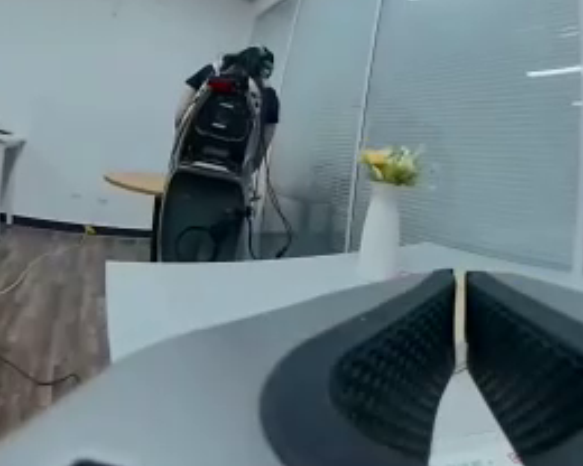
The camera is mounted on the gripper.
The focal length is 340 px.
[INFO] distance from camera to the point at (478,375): 10.2 centimetres
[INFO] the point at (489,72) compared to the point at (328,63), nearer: the point at (489,72)
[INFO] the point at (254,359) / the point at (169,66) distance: 359.9 centimetres
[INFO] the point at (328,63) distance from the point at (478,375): 215.4 centimetres
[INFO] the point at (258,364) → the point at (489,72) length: 110.8 centimetres
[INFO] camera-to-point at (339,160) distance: 182.2 centimetres
